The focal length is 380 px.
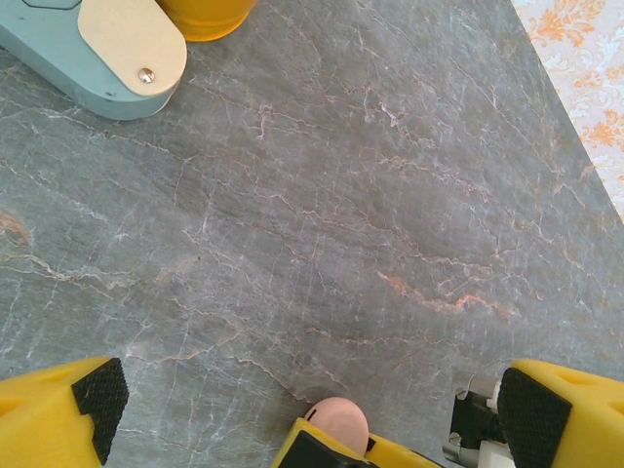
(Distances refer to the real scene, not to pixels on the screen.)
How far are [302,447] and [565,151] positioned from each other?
431mm

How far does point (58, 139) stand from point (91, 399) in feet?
0.478

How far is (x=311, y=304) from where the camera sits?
249 mm

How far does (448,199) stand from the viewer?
32.3 cm

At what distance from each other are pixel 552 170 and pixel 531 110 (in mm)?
70

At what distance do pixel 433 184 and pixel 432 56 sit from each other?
0.107 meters

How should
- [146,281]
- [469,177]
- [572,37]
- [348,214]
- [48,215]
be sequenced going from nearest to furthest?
[48,215] → [146,281] → [348,214] → [469,177] → [572,37]

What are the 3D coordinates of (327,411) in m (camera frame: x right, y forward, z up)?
(0.012, 0.237, -0.110)

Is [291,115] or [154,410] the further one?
[291,115]

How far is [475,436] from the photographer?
0.547 feet

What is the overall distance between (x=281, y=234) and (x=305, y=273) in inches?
1.20

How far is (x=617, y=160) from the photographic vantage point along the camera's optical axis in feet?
1.474

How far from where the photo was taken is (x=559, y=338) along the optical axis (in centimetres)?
41.5

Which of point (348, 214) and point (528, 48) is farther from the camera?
point (528, 48)

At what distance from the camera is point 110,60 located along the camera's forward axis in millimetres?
155

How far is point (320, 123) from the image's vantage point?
0.839 feet

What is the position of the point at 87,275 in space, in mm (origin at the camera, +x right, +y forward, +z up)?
(-106, 183, -19)

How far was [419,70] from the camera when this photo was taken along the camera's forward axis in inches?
12.11

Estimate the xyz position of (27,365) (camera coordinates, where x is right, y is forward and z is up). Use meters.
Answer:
(-0.125, 0.170, -0.058)

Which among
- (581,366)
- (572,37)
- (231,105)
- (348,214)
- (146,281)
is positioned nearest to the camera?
(146,281)

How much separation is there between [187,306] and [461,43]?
31.7 centimetres

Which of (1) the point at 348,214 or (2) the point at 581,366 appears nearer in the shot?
(1) the point at 348,214

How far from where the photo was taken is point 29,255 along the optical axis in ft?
0.563
